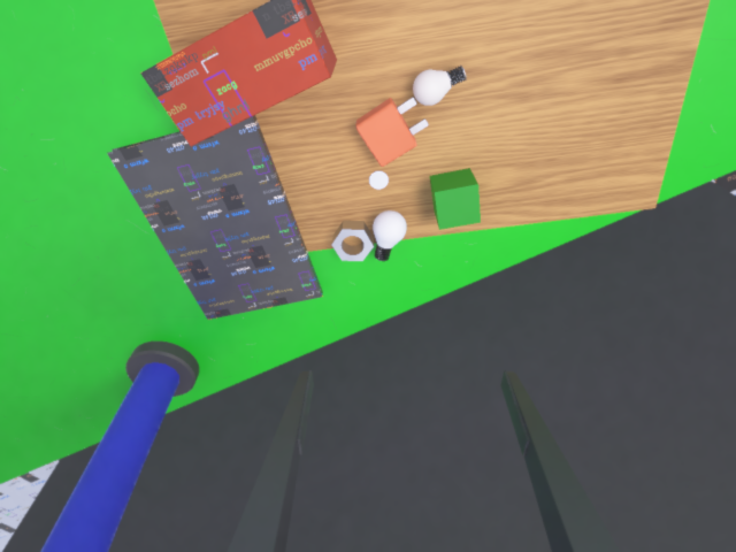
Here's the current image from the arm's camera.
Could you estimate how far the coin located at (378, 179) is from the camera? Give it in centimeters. Maybe 43.5 cm.
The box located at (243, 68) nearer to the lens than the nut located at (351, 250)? Yes.
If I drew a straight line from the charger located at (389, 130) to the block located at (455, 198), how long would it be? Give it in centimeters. roughly 8.7 cm
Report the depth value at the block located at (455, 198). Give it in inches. Looks like 15.9 in.
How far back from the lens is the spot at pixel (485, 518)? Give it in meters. Roughly 0.603 m from the viewpoint.
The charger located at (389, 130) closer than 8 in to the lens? No.
